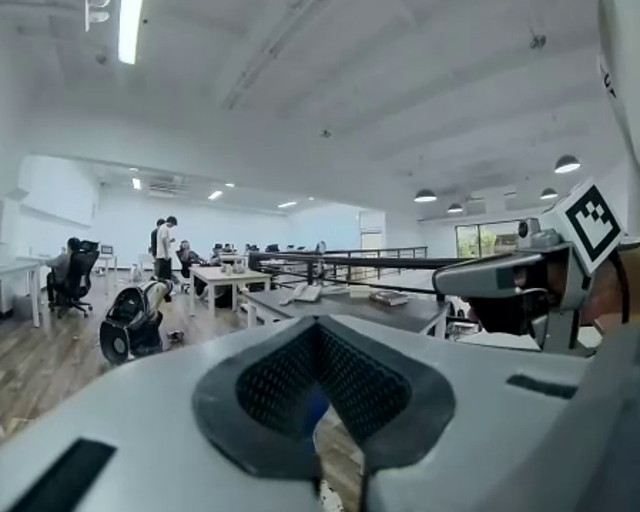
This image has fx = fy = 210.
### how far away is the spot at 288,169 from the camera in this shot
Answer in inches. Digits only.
154.1

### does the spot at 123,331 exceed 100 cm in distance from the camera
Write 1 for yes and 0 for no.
1

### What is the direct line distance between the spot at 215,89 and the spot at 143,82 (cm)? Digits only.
115.9

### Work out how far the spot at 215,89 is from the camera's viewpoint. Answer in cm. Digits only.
246.8

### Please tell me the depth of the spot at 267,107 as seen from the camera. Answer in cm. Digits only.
325.2

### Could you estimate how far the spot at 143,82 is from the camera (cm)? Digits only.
192.4

